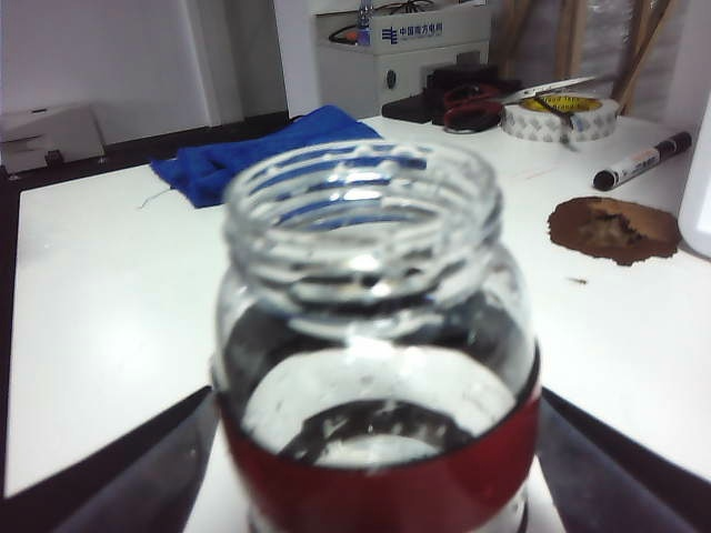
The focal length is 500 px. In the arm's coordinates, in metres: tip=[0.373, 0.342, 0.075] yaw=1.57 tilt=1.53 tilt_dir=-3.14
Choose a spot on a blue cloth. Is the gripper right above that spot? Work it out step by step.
Blue cloth: at (201, 171)
Going straight down, the gripper lands at: (314, 462)
Error right in the picture ≈ -0.144 m
Error up in the picture ≈ 0.362 m
Picture right, in the arm's axes = (cos(yaw), sin(yaw)) = (cos(1.57), sin(1.57)) = (0.001, 1.000)
Picture up, in the arm's axes = (-sin(yaw), cos(yaw)) = (-1.000, 0.001)
Move = error right * picture right + error up * picture up = -0.144 * (0.001, 1.000) + 0.362 * (-1.000, 0.001) = (-0.362, -0.144) m
Target = tip + move = (0.373, 0.342) + (-0.362, -0.144) = (0.011, 0.198) m
Distance to move = sqrt((-0.362)^2 + (-0.144)^2) = 0.390 m
Lined up (within 0.02 m)? 0.390 >= 0.02, so no
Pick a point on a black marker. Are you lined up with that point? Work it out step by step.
Black marker: at (633, 166)
Going straight down, the gripper lands at: (314, 462)
Error right in the picture ≈ 0.222 m
Error up in the picture ≈ 0.337 m
Picture right, in the arm's axes = (cos(yaw), sin(yaw)) = (cos(1.57), sin(1.57)) = (0.001, 1.000)
Picture up, in the arm's axes = (-sin(yaw), cos(yaw)) = (-1.000, 0.001)
Move = error right * picture right + error up * picture up = 0.222 * (0.001, 1.000) + 0.337 * (-1.000, 0.001) = (-0.337, 0.222) m
Target = tip + move = (0.373, 0.342) + (-0.337, 0.222) = (0.036, 0.564) m
Distance to move = sqrt((-0.337)^2 + 0.222^2) = 0.404 m
Lined up (within 0.02 m)? 0.404 >= 0.02, so no
